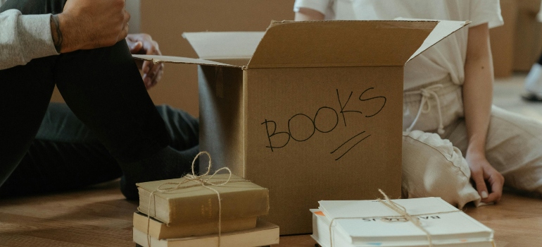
[request] I'm about to grab the open cardboard box located at (309, 108). How wide is it?
A) 0.83 metres
B) 0.25 metres
C) 0.56 metres
D) 0.37 metres
[reply] D
[request] Roughly how long would you say the beige hardcover book located at (203, 200) is?
A) 0.36 metres
B) 0.65 metres
C) 0.12 metres
D) 0.21 metres
[reply] D
[request] I want to know how far the open cardboard box located at (309, 108) is from the camera.
A) 0.70 metres
B) 1.54 metres
C) 3.37 metres
[reply] B
